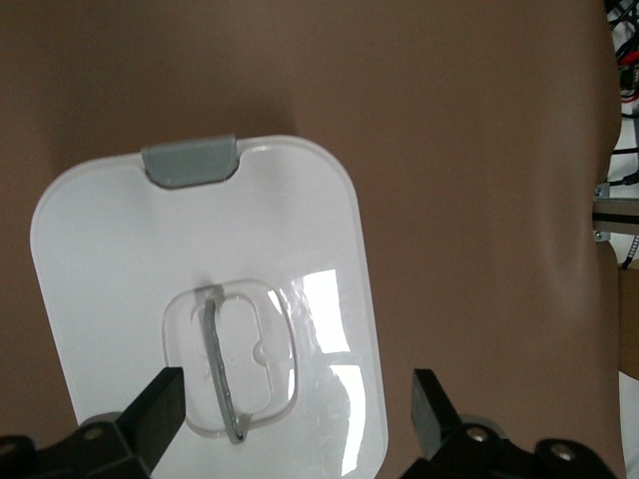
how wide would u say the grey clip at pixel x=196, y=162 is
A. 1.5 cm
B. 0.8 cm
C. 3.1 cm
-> C
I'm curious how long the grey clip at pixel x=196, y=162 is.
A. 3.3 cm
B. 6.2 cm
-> B
